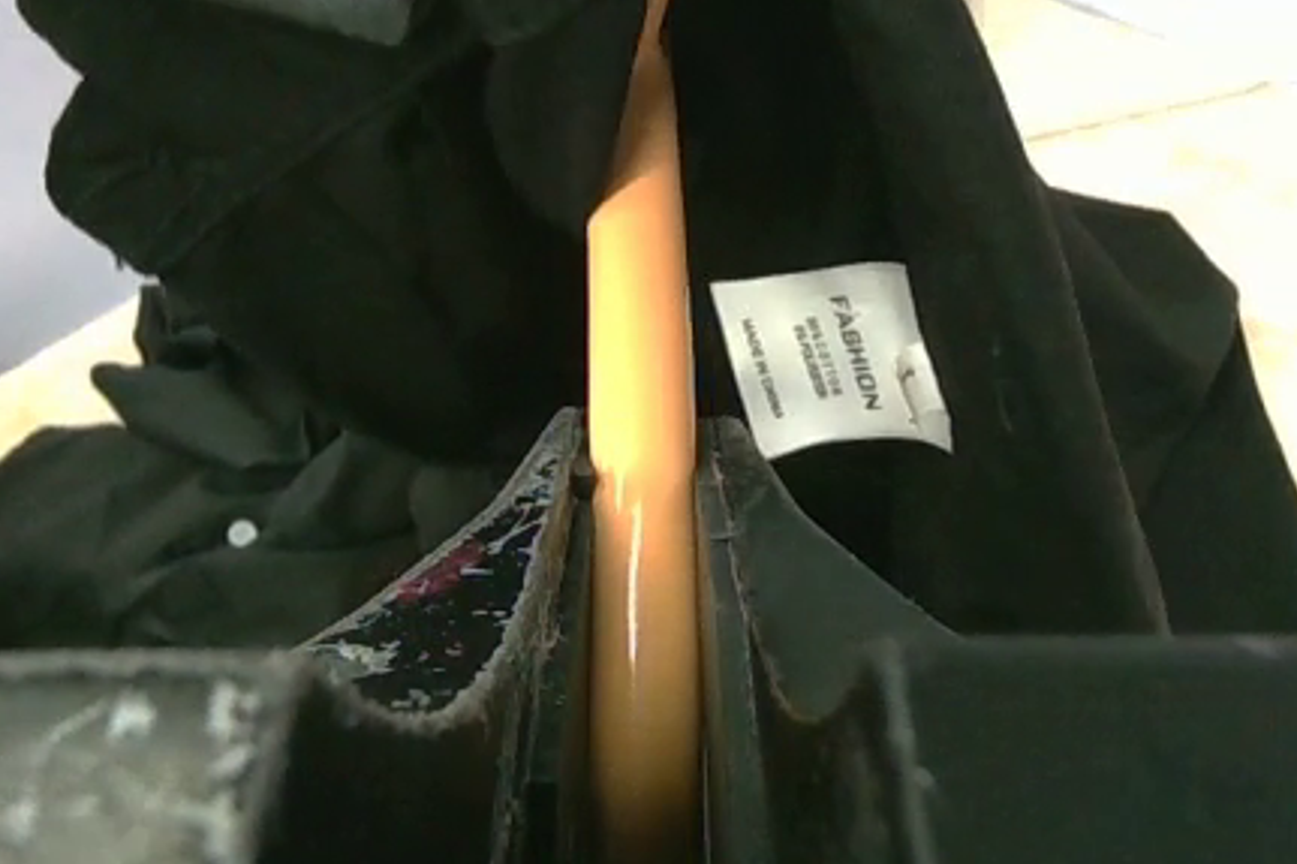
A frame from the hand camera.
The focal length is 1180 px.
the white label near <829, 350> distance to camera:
16.2 centimeters
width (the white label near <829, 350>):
2.5 centimeters
